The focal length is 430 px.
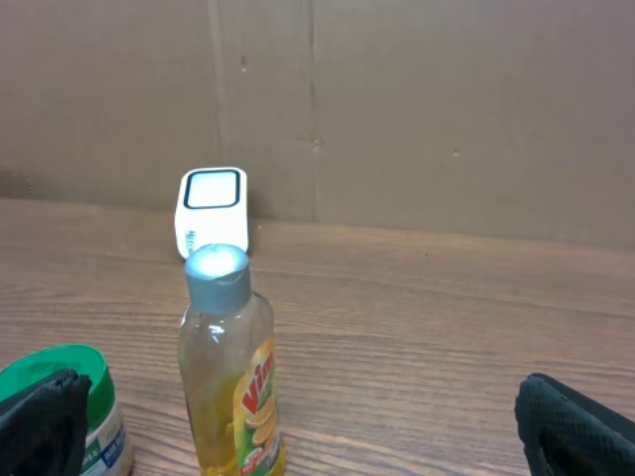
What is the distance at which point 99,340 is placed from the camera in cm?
40.8

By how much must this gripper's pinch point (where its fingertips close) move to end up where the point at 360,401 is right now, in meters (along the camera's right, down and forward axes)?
(0.035, 0.094, 0.242)

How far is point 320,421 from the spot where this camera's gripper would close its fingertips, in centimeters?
24.8

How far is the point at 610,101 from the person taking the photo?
49.8 cm

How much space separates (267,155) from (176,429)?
0.42m

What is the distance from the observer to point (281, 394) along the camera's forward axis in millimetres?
344

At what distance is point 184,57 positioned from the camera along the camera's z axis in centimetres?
61.0

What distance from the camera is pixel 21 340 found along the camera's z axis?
409 millimetres

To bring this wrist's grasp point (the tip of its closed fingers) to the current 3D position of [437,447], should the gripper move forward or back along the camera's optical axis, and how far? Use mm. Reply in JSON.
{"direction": "forward", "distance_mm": 203}

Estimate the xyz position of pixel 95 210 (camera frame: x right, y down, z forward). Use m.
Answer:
(-0.378, -0.046, 0.723)

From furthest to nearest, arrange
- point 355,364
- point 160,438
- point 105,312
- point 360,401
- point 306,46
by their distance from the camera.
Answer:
point 306,46 > point 105,312 > point 355,364 > point 360,401 > point 160,438

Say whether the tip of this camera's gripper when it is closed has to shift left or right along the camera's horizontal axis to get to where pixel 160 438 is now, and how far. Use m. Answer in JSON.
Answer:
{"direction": "left", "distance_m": 0.112}

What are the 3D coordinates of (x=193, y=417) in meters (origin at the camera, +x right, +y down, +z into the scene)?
(-0.068, 0.098, 0.234)

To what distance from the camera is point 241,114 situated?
0.62 m

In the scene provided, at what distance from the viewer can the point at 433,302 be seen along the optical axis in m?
0.46

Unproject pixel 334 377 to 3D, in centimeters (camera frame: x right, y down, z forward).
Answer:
(1.4, 11.7, 36.0)

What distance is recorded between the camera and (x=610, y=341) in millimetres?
397

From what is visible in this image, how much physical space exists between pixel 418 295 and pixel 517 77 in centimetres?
28.9

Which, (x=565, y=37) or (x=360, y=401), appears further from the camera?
(x=565, y=37)

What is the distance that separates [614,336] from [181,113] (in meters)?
0.61

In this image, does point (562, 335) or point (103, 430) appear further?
point (562, 335)

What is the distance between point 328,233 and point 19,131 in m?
0.59

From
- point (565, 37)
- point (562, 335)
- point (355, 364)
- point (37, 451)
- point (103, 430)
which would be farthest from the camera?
point (565, 37)

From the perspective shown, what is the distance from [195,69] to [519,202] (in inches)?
19.24

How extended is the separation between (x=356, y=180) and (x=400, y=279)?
0.592 feet

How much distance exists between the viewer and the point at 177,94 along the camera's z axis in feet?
2.09

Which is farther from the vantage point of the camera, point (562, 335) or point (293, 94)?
point (293, 94)
